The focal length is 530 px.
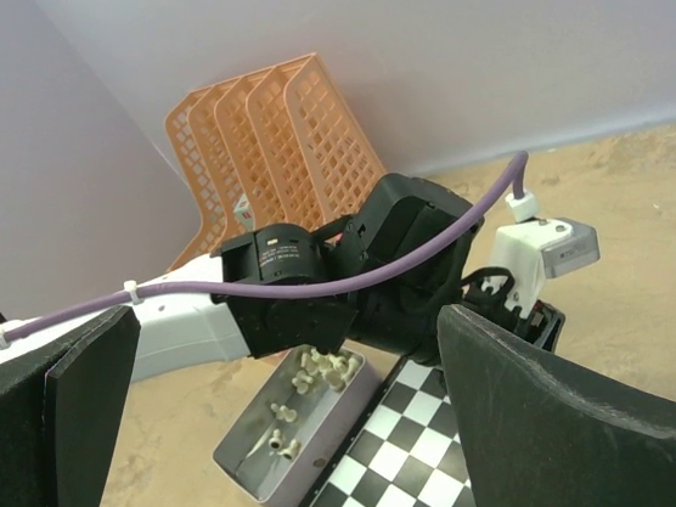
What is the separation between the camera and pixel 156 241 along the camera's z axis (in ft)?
3.46

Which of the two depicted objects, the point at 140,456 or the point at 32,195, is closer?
the point at 140,456

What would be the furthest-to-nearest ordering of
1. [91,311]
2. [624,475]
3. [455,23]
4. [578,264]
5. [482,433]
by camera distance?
[455,23]
[578,264]
[91,311]
[482,433]
[624,475]

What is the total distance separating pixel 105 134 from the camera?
0.99 m

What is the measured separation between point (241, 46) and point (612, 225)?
0.58 meters

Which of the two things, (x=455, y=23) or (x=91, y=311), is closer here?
(x=91, y=311)

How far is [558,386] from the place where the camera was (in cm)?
9.1

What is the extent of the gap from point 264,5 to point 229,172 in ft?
0.88

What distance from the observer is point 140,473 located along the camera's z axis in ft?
2.32

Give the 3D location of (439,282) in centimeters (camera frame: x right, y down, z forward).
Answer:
(6.3, 1.9, 34.3)

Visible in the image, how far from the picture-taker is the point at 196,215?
1.15m

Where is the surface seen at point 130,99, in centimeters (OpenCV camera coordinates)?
(-40.7, -30.2, 100.3)

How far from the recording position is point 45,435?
8.9cm

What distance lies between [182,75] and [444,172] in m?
0.48

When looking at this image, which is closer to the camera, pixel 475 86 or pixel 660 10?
pixel 660 10

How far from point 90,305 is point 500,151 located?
65.7 centimetres

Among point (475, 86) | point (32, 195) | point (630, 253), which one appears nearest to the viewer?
point (630, 253)

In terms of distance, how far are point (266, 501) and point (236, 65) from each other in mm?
657

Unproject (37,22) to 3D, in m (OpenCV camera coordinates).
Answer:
(-0.540, -0.414, 0.901)

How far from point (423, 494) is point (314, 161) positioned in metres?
0.42

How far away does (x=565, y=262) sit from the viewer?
0.36m

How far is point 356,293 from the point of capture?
1.099ft

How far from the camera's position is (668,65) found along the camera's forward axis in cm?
65.0
